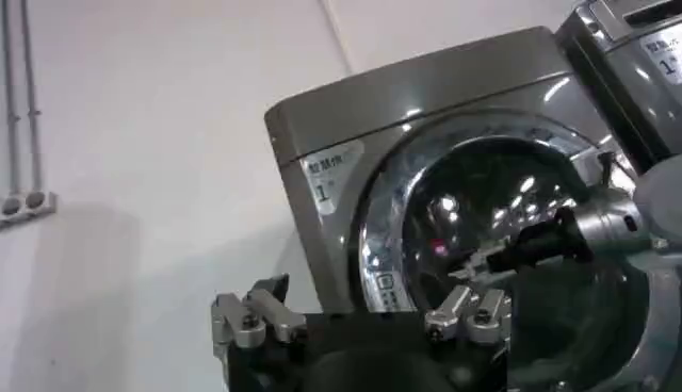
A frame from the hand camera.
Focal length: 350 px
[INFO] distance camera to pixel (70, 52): 1638 millimeters
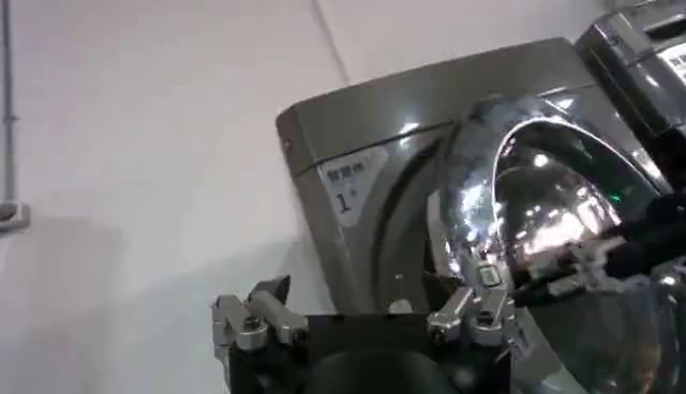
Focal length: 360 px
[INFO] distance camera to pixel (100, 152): 1417 millimeters
